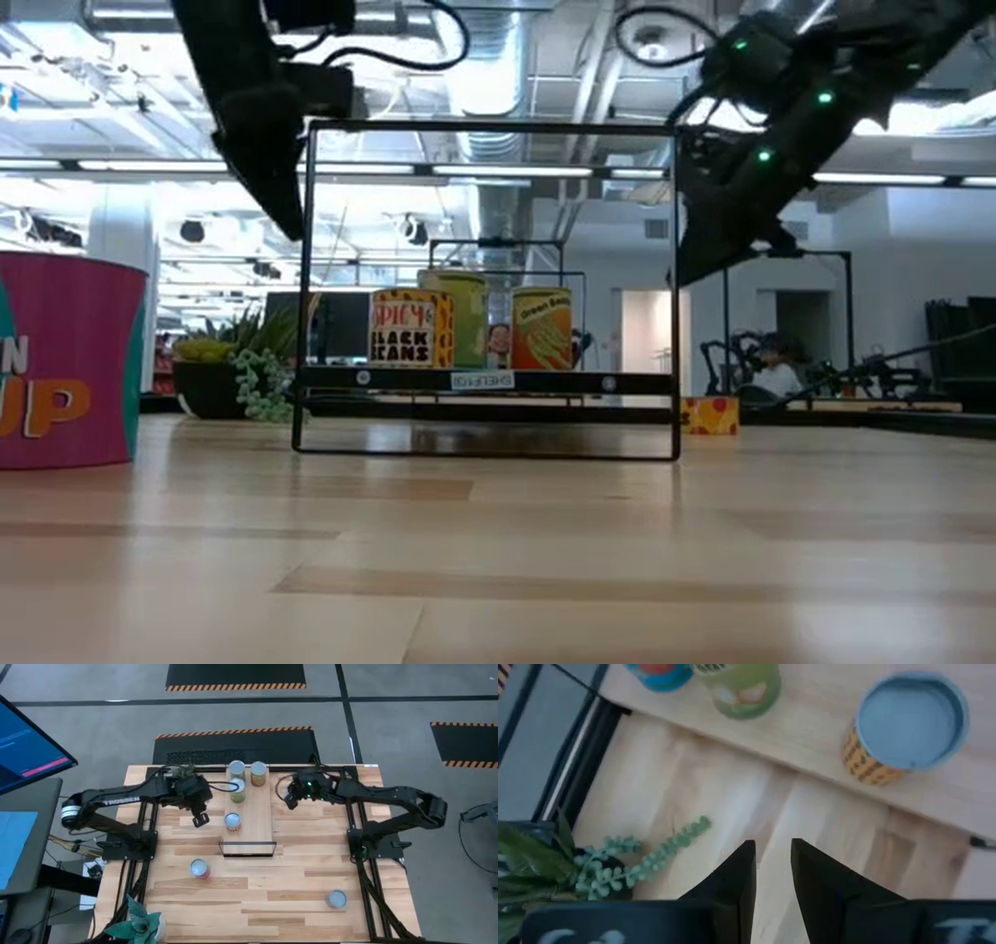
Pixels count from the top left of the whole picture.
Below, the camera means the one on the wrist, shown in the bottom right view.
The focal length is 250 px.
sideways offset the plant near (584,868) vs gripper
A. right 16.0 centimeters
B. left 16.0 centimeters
B
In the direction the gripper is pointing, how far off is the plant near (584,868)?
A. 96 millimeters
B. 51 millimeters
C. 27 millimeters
A
